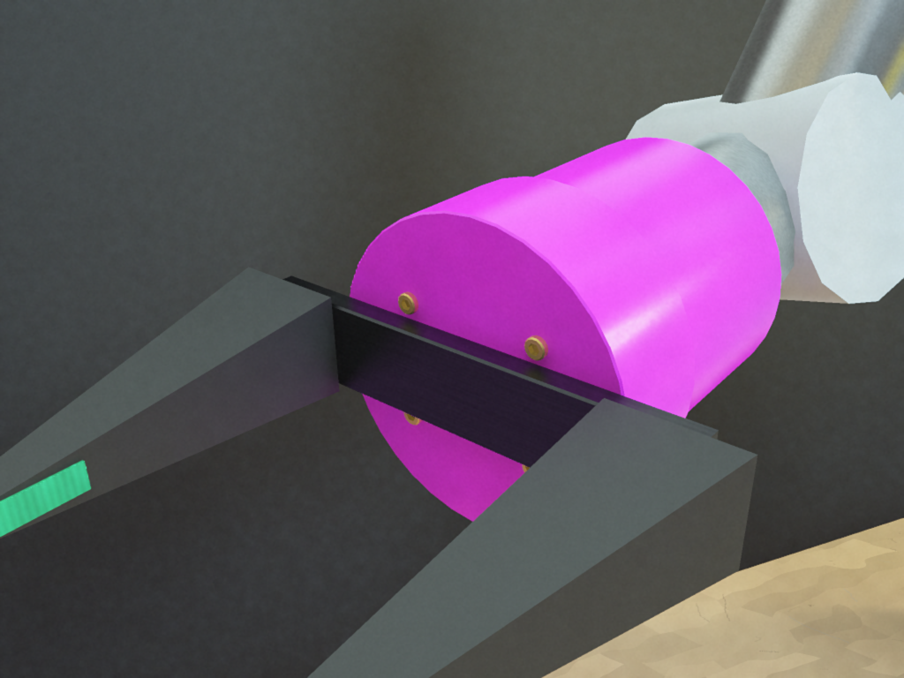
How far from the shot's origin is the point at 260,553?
0.457 meters

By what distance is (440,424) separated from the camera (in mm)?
200

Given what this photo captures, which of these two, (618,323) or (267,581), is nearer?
(618,323)

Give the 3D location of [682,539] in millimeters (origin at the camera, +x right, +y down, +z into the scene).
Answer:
(37, 32, 146)

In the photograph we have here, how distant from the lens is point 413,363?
19.8 centimetres

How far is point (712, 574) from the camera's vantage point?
0.514 ft

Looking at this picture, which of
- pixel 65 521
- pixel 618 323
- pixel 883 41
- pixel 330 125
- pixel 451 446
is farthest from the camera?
pixel 330 125

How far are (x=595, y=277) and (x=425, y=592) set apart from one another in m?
0.072

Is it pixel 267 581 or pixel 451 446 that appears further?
pixel 267 581

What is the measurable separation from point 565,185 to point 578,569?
9.2cm

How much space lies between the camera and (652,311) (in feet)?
0.596

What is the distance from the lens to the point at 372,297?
0.208 metres

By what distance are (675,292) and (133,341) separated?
0.295 metres

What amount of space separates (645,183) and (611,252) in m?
0.037

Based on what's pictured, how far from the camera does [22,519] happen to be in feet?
0.532

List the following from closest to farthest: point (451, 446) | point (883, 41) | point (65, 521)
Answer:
point (451, 446) < point (883, 41) < point (65, 521)

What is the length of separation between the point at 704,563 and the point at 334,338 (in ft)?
0.325

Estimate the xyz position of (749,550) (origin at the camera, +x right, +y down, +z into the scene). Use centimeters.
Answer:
(21.6, 15.4, 66.7)

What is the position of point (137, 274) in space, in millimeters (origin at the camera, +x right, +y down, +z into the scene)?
(-142, -29, 412)

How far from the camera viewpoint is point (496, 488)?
20.5 cm

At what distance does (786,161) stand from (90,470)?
19.8 cm

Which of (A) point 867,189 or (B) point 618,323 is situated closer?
(B) point 618,323

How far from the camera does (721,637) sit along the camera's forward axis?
358 millimetres
